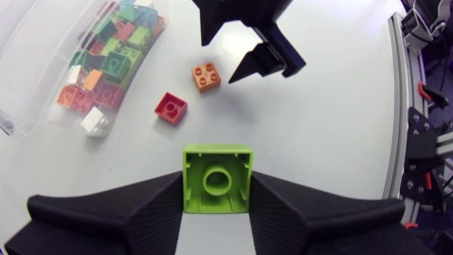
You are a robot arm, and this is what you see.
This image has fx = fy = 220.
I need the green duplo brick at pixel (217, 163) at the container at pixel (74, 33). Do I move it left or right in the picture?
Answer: left
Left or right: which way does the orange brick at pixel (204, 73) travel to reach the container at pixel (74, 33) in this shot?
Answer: left
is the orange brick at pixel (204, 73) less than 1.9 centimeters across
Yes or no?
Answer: No
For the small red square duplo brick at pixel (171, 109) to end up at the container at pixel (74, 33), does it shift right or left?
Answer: left
